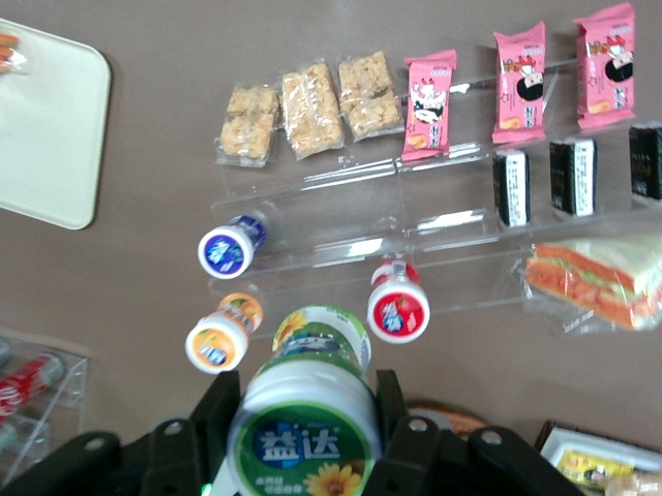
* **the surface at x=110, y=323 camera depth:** 65.0 centimeters
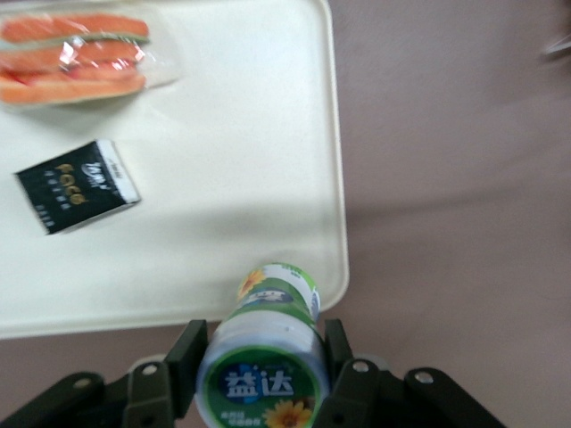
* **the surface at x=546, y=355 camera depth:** 31.7 centimeters
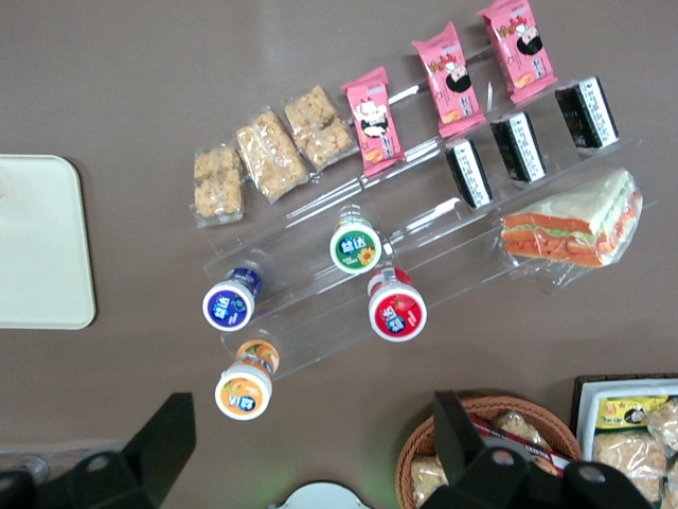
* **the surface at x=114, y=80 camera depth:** 56.5 centimeters
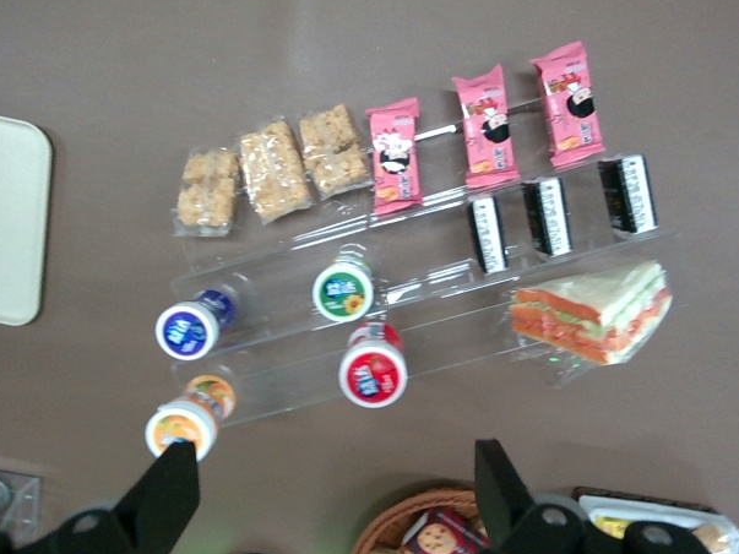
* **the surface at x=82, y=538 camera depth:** 9.2 centimeters
